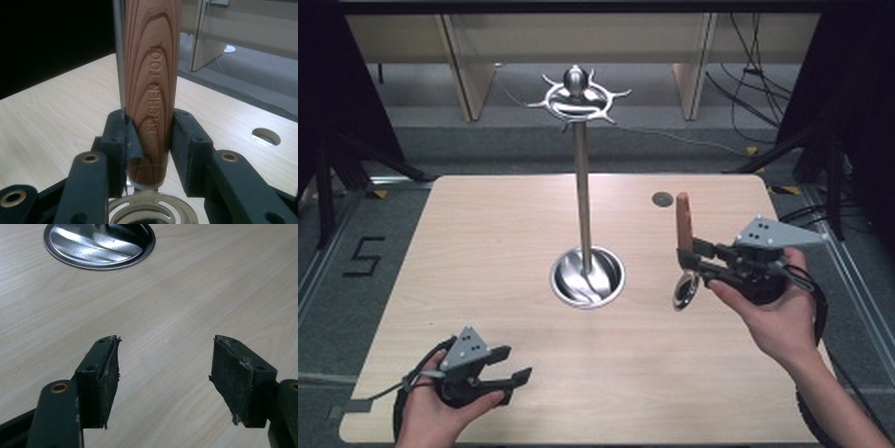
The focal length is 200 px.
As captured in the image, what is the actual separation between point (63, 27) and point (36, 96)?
83.9 cm

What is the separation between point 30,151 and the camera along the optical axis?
375 millimetres

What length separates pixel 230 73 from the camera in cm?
213.4

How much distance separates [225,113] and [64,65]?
44.82 inches

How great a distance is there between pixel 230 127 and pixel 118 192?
407 mm

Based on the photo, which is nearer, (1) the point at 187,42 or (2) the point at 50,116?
(2) the point at 50,116

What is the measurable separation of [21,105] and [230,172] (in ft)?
1.80

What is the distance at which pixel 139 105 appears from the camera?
92 mm

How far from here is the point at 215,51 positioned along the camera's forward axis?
2268 mm

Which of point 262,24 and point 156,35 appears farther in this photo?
point 262,24

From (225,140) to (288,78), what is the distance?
2062mm

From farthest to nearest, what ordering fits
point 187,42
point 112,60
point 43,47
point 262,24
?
1. point 187,42
2. point 262,24
3. point 43,47
4. point 112,60

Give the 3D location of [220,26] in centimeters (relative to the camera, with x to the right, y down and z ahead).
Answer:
(58.9, -71.2, 174.6)

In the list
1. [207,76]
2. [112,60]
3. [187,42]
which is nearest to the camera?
[112,60]

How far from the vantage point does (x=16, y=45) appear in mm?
1014

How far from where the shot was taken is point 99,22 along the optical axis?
1363mm

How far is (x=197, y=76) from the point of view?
82.19 inches

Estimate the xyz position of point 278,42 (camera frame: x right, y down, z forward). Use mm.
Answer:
(923, -500, 1544)

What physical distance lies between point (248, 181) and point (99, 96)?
486mm

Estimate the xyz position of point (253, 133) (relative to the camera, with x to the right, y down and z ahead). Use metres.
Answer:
(0.219, 0.046, 0.446)

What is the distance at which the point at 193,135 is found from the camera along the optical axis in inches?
3.14

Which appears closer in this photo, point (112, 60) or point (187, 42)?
point (112, 60)

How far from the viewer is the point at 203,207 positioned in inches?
12.03
